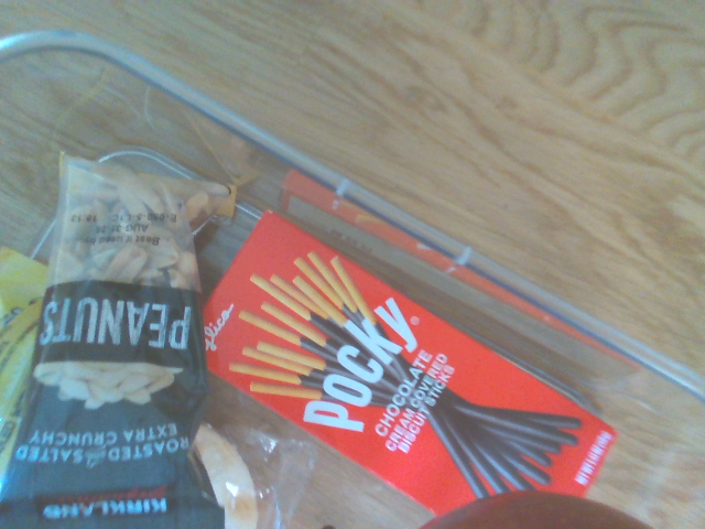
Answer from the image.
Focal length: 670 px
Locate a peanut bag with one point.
(x=117, y=365)
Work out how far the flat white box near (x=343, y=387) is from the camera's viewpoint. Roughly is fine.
I can't spot any flat white box.
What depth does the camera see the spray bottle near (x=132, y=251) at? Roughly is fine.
There isn't a spray bottle in this view.
